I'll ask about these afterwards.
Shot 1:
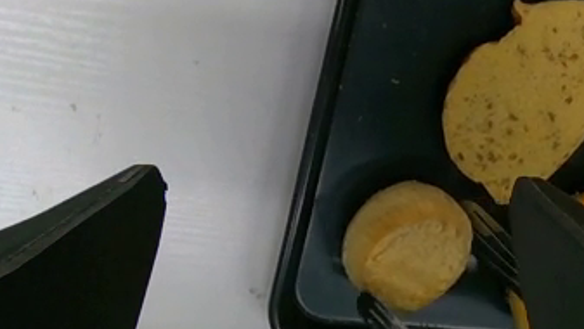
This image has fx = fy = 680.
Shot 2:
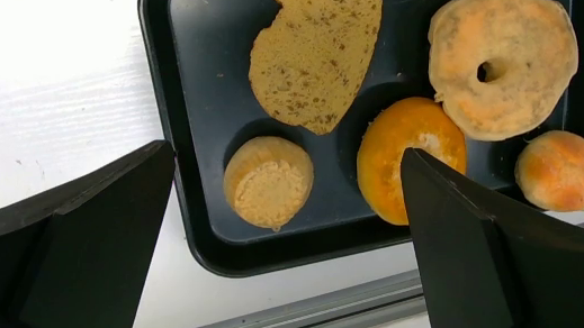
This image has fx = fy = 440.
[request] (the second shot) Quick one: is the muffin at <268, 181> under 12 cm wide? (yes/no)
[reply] yes
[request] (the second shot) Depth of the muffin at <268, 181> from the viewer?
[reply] 30.3 cm
